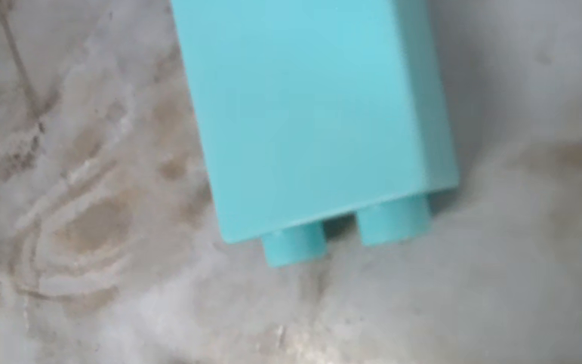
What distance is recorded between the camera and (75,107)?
0.115 metres

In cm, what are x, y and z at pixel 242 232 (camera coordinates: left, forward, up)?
(0.7, 7.2, -0.7)

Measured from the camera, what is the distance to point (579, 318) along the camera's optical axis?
0.209 ft

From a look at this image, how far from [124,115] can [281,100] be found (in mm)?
51

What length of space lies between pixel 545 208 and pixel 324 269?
0.033 meters

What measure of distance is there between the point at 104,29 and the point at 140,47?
11mm

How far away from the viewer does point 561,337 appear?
0.212ft

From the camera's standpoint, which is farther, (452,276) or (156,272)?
(156,272)

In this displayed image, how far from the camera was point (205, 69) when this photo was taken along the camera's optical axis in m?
0.075

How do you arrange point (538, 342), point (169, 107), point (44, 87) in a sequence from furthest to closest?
point (44, 87), point (169, 107), point (538, 342)

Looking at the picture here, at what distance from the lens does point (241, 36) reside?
71 millimetres

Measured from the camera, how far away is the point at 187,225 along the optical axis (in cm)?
9.9

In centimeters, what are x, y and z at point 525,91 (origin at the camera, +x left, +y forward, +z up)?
(-2.9, 6.7, 1.0)

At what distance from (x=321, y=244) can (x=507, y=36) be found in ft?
0.113

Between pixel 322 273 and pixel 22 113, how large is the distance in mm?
88

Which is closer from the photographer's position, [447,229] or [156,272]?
[447,229]

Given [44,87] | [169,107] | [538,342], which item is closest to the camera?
[538,342]

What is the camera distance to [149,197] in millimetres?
104

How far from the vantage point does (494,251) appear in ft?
0.226

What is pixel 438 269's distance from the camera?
0.239 feet

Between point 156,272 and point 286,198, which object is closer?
point 286,198

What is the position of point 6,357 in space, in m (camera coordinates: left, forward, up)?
(0.081, 0.137, -0.047)

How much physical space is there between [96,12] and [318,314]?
0.242ft
